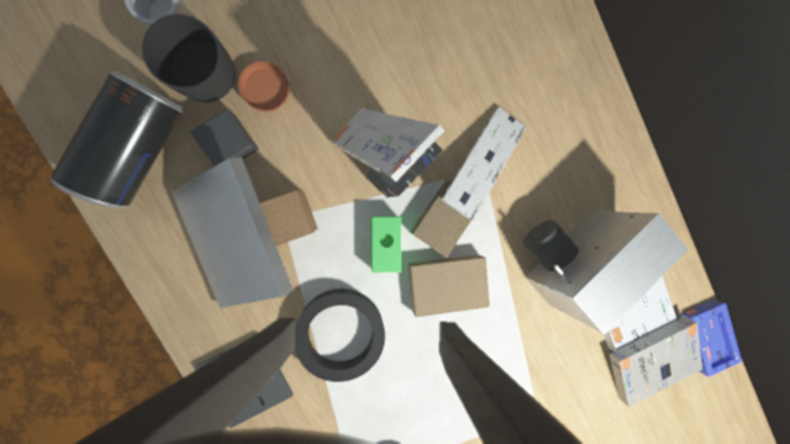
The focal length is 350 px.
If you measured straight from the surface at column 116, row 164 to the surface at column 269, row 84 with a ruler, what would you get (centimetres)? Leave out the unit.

17.2

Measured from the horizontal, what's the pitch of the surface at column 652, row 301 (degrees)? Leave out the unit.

0

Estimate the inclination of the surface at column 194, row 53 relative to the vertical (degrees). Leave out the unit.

90

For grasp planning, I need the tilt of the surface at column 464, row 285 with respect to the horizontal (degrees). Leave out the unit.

0

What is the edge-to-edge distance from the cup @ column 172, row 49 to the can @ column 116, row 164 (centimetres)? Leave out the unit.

1.1

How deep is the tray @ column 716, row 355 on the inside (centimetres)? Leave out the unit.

0.8

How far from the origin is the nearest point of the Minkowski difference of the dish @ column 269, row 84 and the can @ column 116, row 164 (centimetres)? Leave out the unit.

6.1

